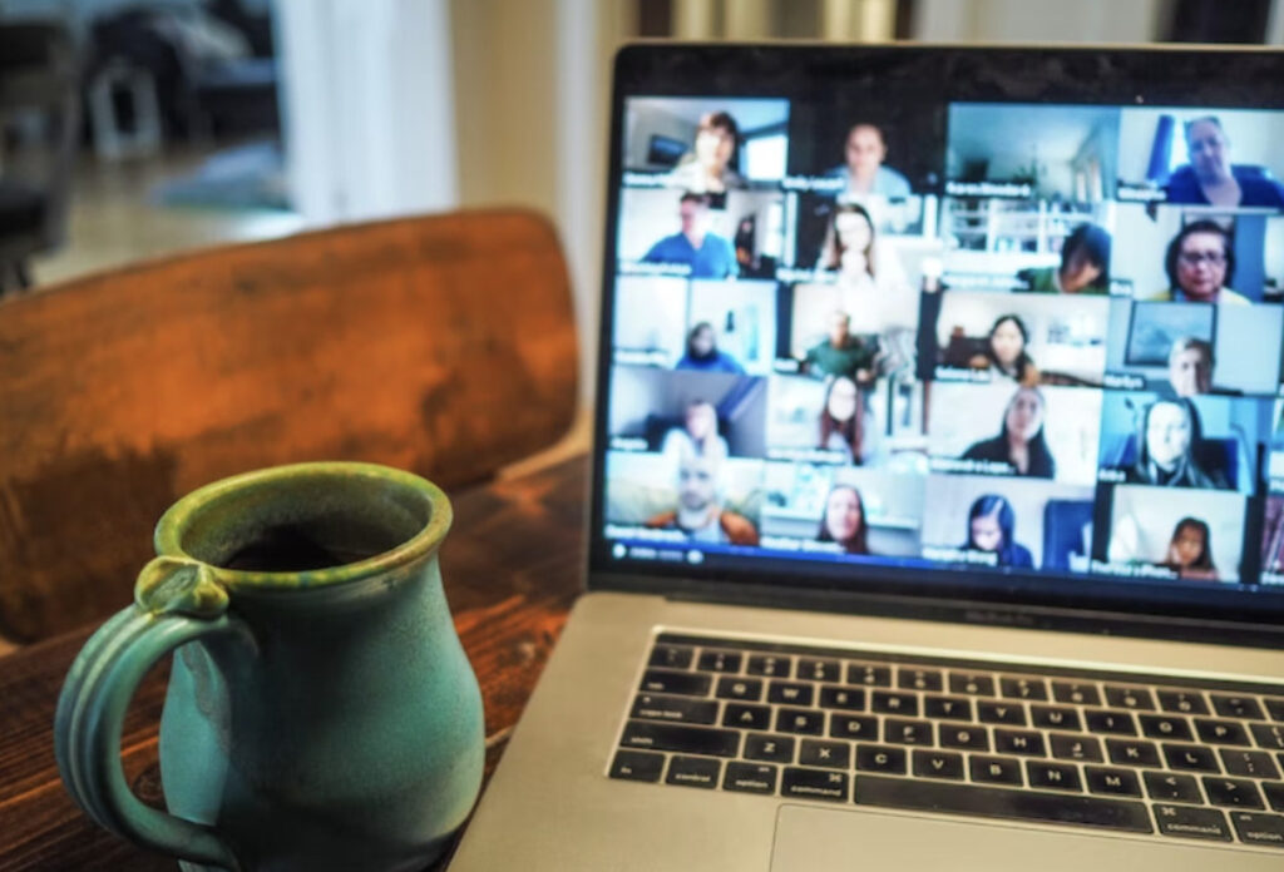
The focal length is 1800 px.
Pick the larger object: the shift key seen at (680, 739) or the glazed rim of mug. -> glazed rim of mug
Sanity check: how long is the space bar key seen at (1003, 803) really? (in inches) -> 3.6
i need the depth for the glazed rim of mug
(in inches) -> 22.0
